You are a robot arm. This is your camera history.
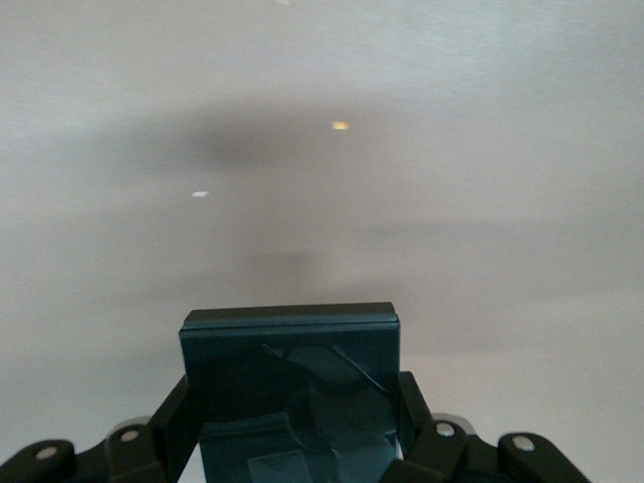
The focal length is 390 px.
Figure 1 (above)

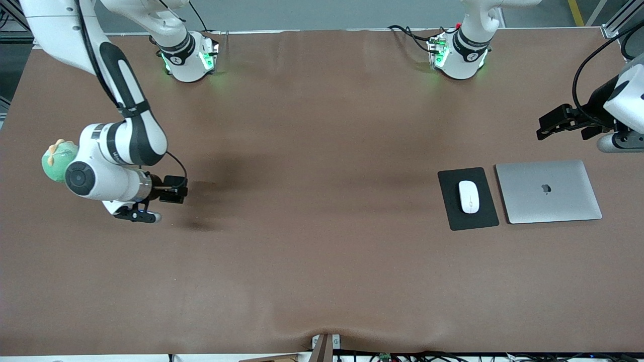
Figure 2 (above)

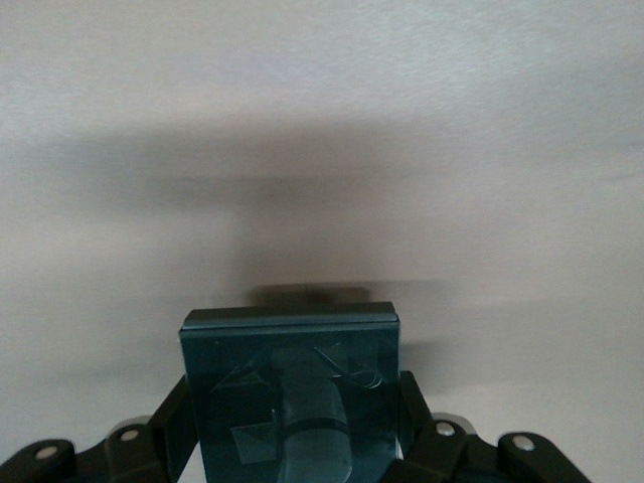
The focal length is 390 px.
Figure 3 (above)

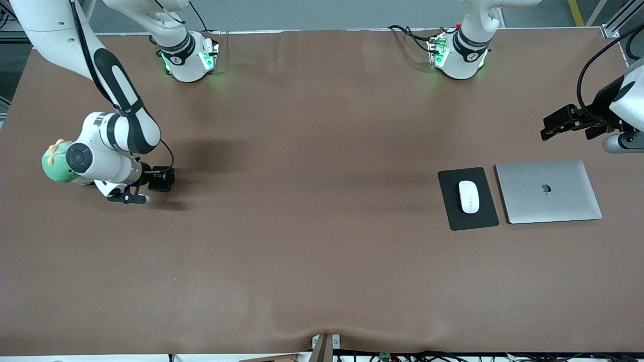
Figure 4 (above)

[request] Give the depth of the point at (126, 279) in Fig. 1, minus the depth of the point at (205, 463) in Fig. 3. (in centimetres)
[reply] 10.5cm
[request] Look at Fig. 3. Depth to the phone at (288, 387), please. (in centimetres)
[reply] roughly 12.6cm
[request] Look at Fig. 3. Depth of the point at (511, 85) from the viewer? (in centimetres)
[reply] roughly 13.4cm
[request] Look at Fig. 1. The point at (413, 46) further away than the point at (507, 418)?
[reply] no
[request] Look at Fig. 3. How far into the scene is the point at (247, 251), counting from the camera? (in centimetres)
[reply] roughly 15.6cm
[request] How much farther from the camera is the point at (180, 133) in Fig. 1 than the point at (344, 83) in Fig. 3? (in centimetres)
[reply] 6.9cm
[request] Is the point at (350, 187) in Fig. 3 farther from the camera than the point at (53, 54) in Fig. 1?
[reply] no
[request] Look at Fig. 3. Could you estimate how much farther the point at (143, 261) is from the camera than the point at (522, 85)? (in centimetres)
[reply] roughly 2.5cm
